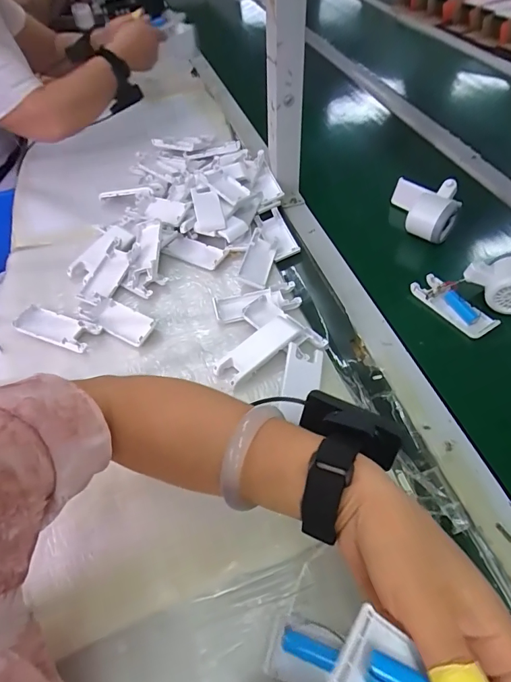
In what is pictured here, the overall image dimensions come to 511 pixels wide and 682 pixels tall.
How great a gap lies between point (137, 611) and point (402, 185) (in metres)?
0.64

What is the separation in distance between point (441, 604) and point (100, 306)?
0.46 m

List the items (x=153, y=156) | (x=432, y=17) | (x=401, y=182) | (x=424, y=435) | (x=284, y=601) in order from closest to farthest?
(x=284, y=601)
(x=424, y=435)
(x=401, y=182)
(x=153, y=156)
(x=432, y=17)

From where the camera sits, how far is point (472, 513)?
0.35m

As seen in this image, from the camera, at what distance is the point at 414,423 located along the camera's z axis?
0.41m

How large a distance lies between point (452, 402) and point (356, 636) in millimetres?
318

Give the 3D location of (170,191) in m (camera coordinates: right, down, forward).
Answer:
(-0.135, -0.238, 0.658)

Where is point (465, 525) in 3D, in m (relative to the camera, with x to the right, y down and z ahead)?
(0.178, 0.157, 0.350)

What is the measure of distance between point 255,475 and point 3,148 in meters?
0.90

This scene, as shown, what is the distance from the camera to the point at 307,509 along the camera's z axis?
0.825 ft

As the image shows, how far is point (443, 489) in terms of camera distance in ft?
1.21

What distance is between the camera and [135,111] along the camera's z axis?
817 millimetres

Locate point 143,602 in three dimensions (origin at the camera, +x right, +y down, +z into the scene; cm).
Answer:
(-8.6, 20.2, 31.8)

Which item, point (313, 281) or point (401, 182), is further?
point (401, 182)

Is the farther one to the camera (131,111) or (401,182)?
(131,111)

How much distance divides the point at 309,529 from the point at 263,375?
19.8cm

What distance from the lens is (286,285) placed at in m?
0.52

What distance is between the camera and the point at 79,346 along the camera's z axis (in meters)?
0.47

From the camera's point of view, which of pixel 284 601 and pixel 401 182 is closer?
pixel 284 601

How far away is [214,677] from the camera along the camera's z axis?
29.4 cm

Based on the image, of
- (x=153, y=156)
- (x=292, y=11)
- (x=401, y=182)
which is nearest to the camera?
(x=292, y=11)

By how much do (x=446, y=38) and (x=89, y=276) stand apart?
141.0 cm

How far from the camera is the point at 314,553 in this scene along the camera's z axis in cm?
33.8
